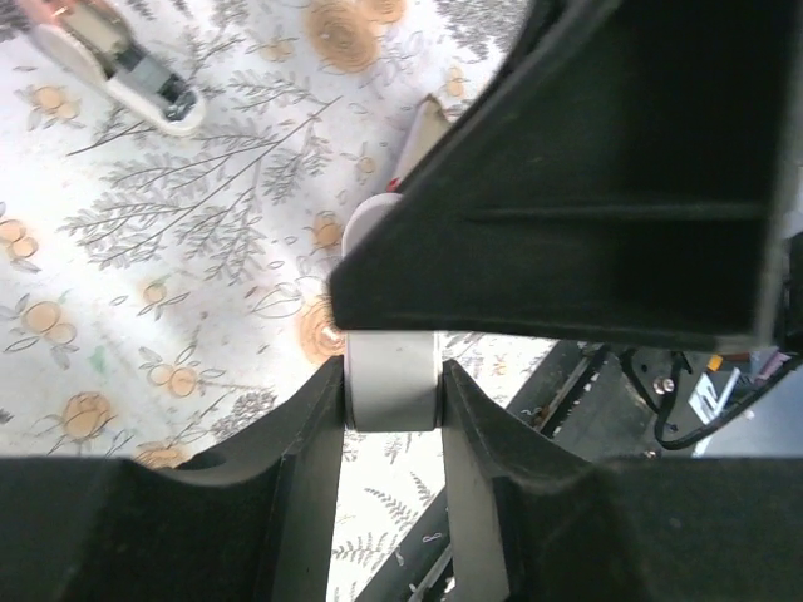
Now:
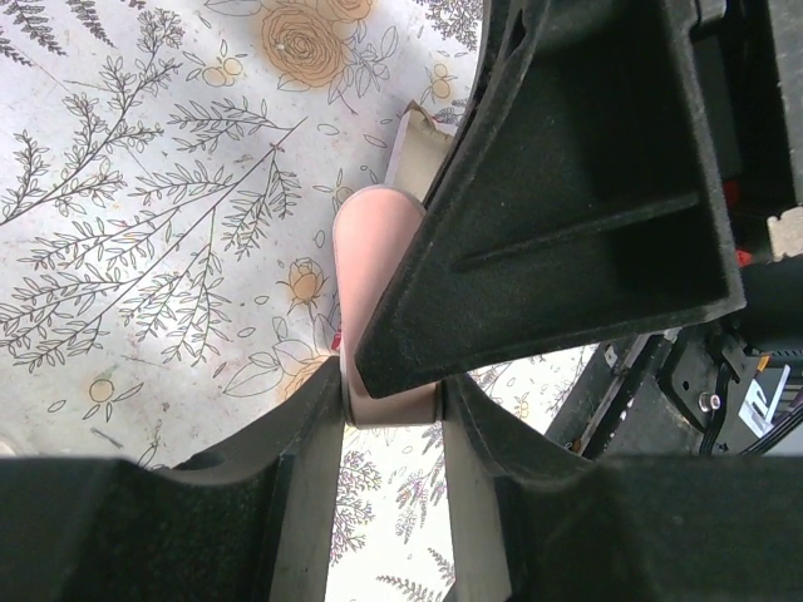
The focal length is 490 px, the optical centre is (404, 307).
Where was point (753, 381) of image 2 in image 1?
[704, 376]
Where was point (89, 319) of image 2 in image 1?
[151, 234]
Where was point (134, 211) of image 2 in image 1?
[196, 152]
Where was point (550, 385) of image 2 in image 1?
[526, 351]
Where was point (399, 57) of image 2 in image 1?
[422, 57]
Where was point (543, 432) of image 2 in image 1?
[518, 392]
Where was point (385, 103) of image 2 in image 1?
[407, 93]
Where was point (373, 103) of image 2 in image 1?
[396, 92]
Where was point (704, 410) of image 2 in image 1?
[658, 392]
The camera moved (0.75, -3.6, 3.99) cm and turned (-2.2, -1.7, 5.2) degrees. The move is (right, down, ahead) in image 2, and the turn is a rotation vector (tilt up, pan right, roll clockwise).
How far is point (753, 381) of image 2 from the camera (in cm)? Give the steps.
In image 1: (704, 376)
Lens distortion: small
Corrected for the turn = (704, 376) rotated by (2.2, 1.7, -5.2) degrees = (727, 330)
Shift in y = 330 - 381 = -51 px
Pixels from centre = 330 - 307 = 23 px
Depth = (focal length * move down - pixels from centre * move ahead) / shift = (490 * (-3.6) - 23 * 3.99) / (-51) = (-1764 - 91.77) / (-51) = -1855.77 / (-51) = 36.4 cm
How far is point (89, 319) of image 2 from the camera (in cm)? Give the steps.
In image 1: (151, 234)
Lens distortion: small
Corrected for the turn = (151, 234) rotated by (2.2, 1.7, -5.2) degrees = (161, 238)
Shift in y = 238 - 319 = -81 px
Pixels from centre = 238 - 307 = -69 px
Depth = (focal length * move down - pixels from centre * move ahead) / shift = (490 * (-3.6) - (-69) * 3.99) / (-81) = (-1764 - (-275.31)) / (-81) = -1488.69 / (-81) = 18.4 cm
